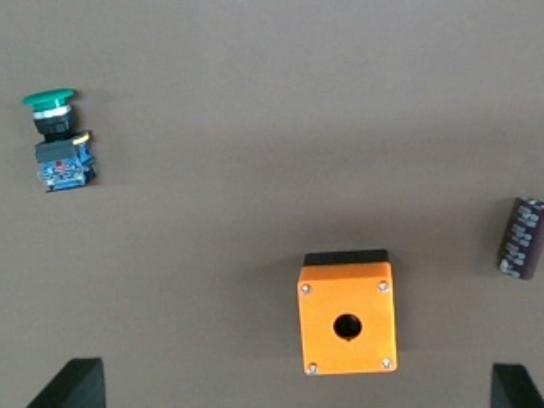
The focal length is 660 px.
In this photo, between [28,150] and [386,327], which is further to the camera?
[28,150]

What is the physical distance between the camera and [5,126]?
570mm

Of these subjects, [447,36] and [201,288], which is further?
[201,288]

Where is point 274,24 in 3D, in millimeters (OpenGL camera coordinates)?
(2, 142, -514)

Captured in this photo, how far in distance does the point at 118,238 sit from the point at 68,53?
0.160 meters

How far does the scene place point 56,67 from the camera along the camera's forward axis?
0.549 meters

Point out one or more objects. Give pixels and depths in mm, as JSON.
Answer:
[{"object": "small black ribbed block", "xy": [526, 238], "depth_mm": 507}]

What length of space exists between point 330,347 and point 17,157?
0.304m

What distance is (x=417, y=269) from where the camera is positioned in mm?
555

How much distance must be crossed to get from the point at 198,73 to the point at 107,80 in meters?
0.075

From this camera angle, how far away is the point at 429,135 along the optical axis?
521mm

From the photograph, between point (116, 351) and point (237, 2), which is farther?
point (116, 351)

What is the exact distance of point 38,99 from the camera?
52.6cm

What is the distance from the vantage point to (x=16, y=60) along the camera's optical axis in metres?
0.552

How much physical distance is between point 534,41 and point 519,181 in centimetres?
11.4

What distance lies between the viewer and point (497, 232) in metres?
0.536

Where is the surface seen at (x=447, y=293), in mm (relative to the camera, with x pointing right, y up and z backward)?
(150, -76, -557)

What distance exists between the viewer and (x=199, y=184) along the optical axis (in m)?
0.560
